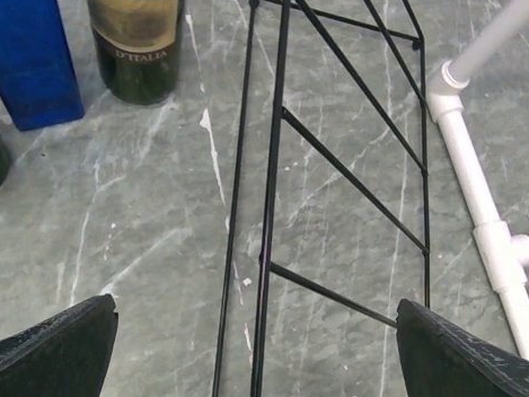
The side offset from the fingertips to the dark bottle located at (134,6) works out to 4 inches left.
The forward offset of the dark bottle located at (134,6) from the gripper's fingertips along the gripper's axis is 10 inches.
